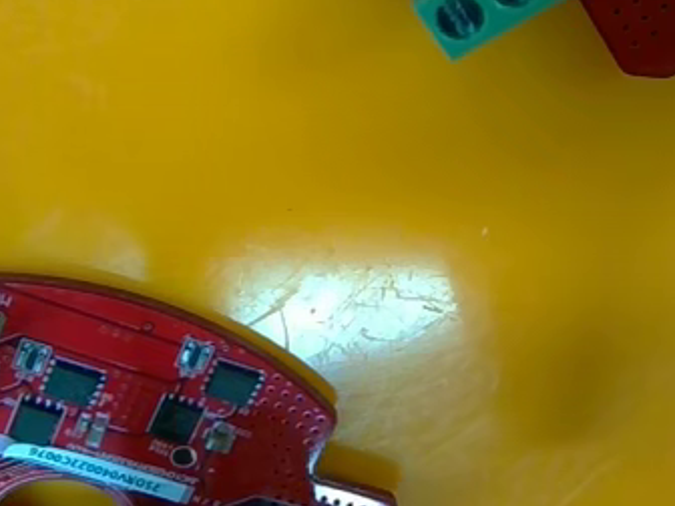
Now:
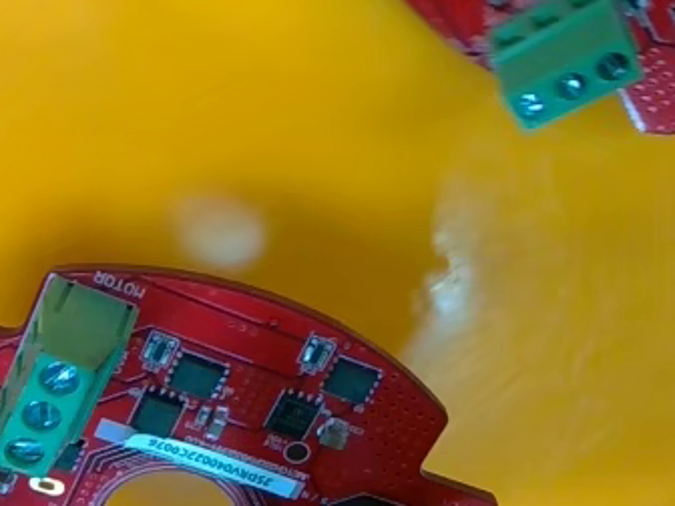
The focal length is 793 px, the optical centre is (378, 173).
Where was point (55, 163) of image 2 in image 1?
out of view
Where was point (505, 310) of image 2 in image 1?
[454, 326]
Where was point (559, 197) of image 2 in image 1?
[518, 173]
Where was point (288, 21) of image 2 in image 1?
out of view
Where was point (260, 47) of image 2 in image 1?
out of view
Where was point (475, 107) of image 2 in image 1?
[395, 47]
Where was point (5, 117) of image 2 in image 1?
out of view
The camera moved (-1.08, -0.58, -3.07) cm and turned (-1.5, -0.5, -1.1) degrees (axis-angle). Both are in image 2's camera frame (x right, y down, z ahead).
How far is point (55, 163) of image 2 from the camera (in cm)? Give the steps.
Same point in image 1: out of view, so can't triangulate
Depth ≈ 11.3 cm
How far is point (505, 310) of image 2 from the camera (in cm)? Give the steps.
Same point in image 1: (454, 326)
Lens distortion: small
Without the rotation = (454, 326) rotated by (1.5, 0.5, 1.1) degrees = (458, 306)
Disparity in x = 458 - 505 = -47 px
Pixels from centre = 458 - 378 = 80 px
Depth = (focal length · move right - pixels from centre · move ahead) / disparity = (793 · (-1.08) - 80 · (-3.07)) / (-47) = (-856.44 - (-245.6)) / (-47) = -610.84 / (-47) = 13.0 cm
